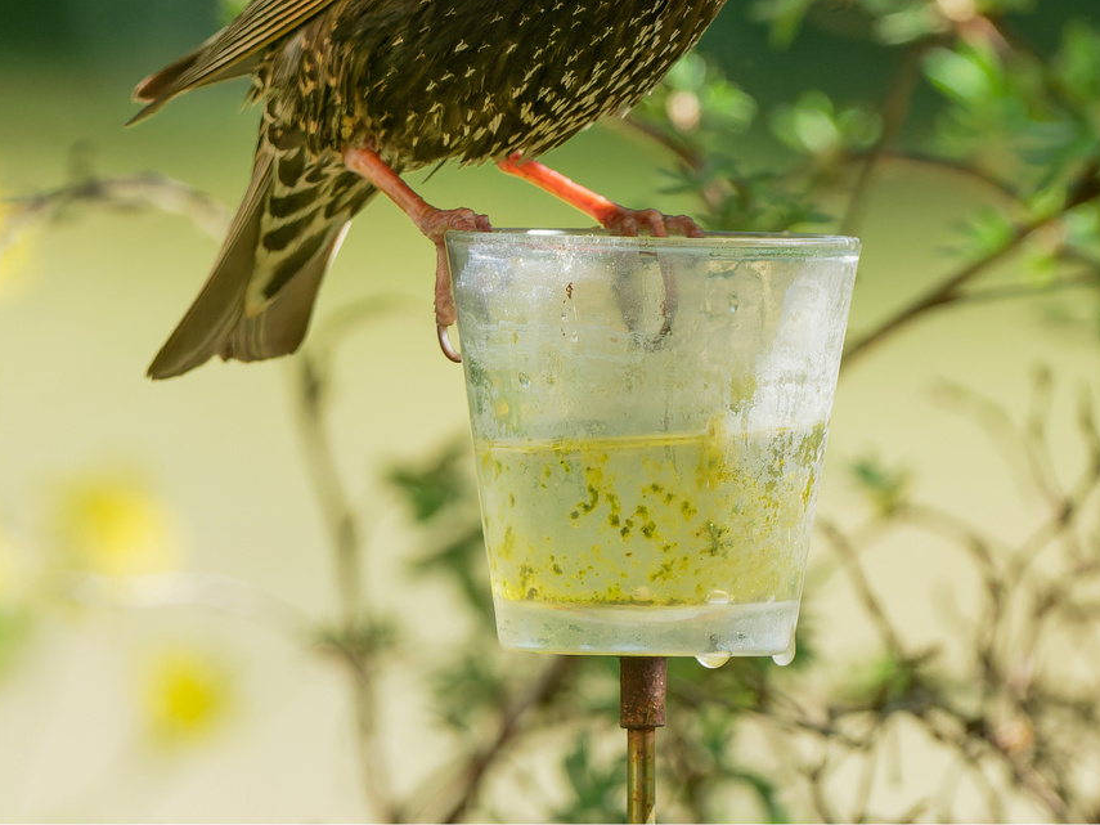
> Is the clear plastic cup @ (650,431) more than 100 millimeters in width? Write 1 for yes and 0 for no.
0
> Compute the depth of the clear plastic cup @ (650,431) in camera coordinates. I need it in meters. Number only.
0.386
